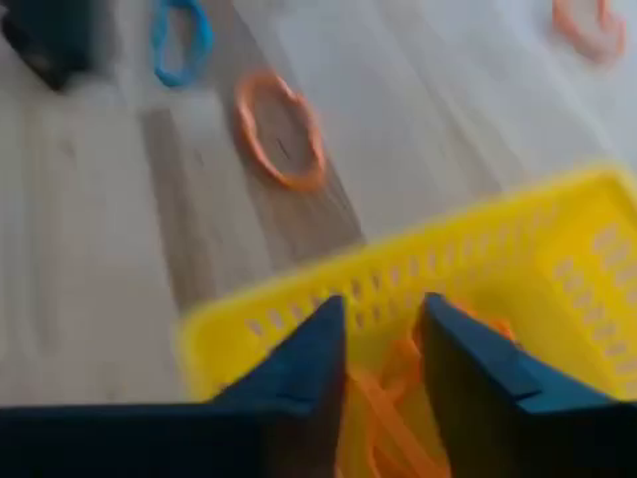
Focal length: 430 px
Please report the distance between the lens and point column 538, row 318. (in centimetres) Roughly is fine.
Looks like 17 cm.
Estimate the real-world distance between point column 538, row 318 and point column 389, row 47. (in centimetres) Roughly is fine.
About 17 cm, straight-line.
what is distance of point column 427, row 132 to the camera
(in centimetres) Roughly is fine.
I'd estimate 22 cm.
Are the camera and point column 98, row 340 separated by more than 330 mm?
no
